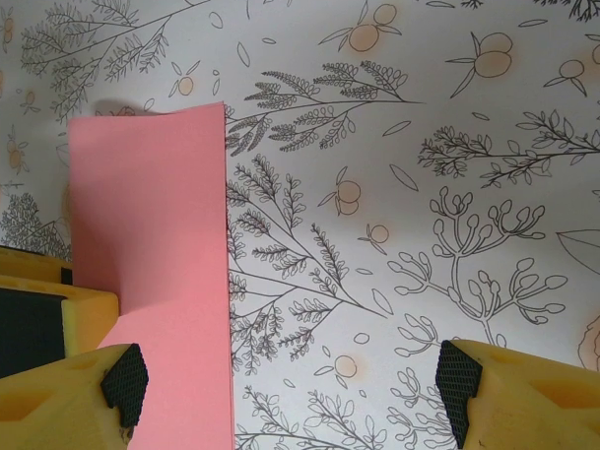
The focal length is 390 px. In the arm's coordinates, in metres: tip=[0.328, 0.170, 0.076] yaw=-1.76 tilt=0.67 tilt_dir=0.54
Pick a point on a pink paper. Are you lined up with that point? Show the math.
Pink paper: at (148, 174)
Spot straight below the gripper: (366, 309)
Gap right in the image ~ -0.111 m
Gap up in the image ~ 0.061 m
Image right, in the arm's axes = (cos(yaw), sin(yaw)) = (cos(-1.76), sin(-1.76)) = (-0.188, -0.982)
Image up, in the arm's axes = (-sin(yaw), cos(yaw)) = (0.982, -0.188)
Move = gap right * image right + gap up * image up = -0.111 * (-0.188, -0.982) + 0.061 * (0.982, -0.188) = (0.081, 0.098) m
Goal = tip + move = (0.328, 0.170) + (0.081, 0.098) = (0.409, 0.268) m
Distance to move = sqrt(0.081**2 + 0.098**2) = 0.127 m
Lined up (within 0.02 m)? 0.127 >= 0.02, so no
